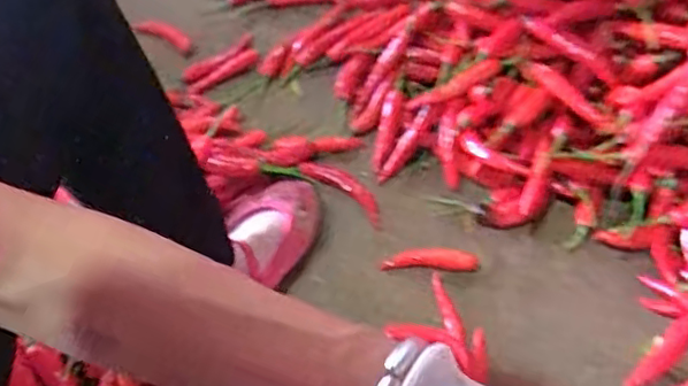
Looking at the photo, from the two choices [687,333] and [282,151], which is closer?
[687,333]

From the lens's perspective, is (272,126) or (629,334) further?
(272,126)

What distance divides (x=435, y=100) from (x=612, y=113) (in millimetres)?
194

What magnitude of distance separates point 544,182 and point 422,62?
234mm

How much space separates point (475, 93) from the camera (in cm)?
76.2

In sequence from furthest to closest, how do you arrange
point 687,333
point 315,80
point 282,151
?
point 315,80
point 282,151
point 687,333

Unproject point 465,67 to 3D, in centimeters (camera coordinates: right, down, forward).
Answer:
(14.1, -14.6, 79.9)

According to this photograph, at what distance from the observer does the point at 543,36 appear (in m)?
0.750

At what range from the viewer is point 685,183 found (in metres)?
0.684

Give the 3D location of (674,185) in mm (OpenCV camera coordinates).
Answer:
(333, -8, 693)

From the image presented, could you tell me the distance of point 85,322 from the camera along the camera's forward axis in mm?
314

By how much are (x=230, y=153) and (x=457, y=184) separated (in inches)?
10.45

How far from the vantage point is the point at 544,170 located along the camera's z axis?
717 mm

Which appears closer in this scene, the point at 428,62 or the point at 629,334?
the point at 629,334

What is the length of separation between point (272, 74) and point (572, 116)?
15.46 inches

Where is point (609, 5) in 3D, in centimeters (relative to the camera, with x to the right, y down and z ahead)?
(28.0, -19.9, 72.7)

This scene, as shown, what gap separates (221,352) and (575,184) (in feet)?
1.732

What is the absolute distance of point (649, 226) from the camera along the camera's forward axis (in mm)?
694

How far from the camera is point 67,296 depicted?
0.311 m

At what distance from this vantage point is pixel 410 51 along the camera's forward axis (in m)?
0.862

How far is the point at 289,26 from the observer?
0.957 m

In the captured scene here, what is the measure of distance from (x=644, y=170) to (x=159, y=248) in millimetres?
529

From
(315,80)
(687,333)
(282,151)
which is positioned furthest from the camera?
(315,80)
